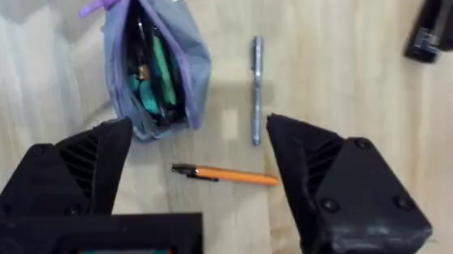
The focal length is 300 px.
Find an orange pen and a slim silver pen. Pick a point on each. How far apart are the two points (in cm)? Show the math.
Orange pen: at (228, 175), depth ≈ 39.1 cm
Slim silver pen: at (257, 89), depth ≈ 38.3 cm
Difference across the image ≈ 12.0 cm
Depth difference = 39.1 - 38.3 = 0.8 cm
Straight-line distance = sqrt(difference across the image^2 + depth difference^2) = sqrt(12.0^2 + 0.8^2) = 12.0 cm
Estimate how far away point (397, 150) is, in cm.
41.4
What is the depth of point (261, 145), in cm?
39.8
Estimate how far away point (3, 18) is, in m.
0.36
